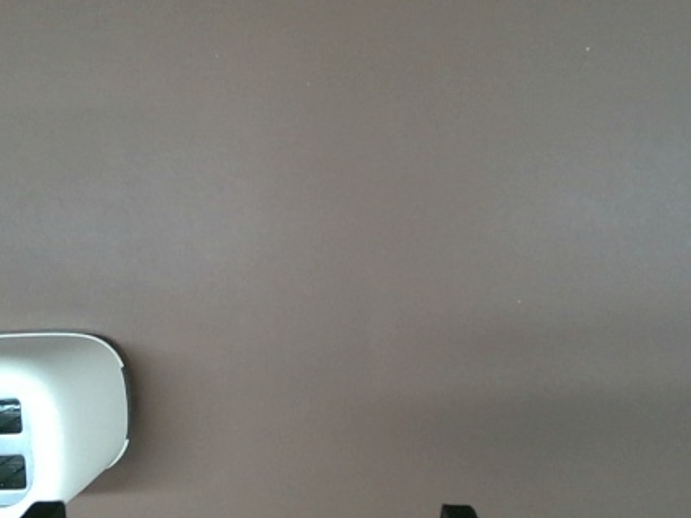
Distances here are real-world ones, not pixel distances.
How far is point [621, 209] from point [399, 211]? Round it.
Approximately 21 cm.

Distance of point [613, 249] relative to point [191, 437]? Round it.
Approximately 43 cm.

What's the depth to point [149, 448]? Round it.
Approximately 58 cm.

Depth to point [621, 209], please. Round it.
Approximately 61 cm.

